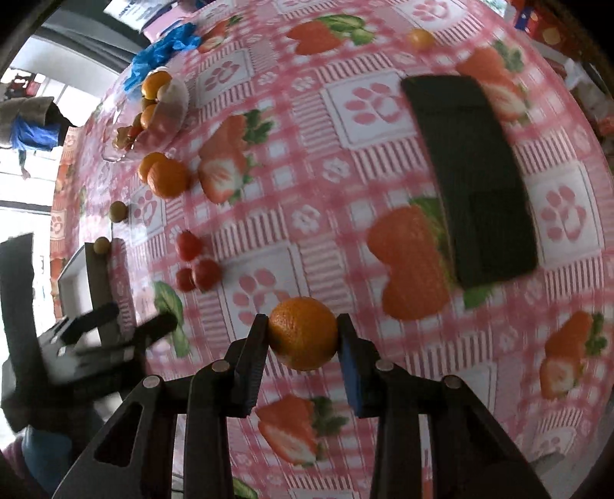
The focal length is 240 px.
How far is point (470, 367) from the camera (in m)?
0.130
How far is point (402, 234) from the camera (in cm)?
14.8
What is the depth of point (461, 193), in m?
0.126
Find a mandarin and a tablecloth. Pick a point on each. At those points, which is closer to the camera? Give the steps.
Mandarin: at (303, 333), depth ≈ 10.0 cm
Tablecloth: at (307, 184), depth ≈ 16.8 cm
Depths: 10.0 < 16.8
Answer: mandarin
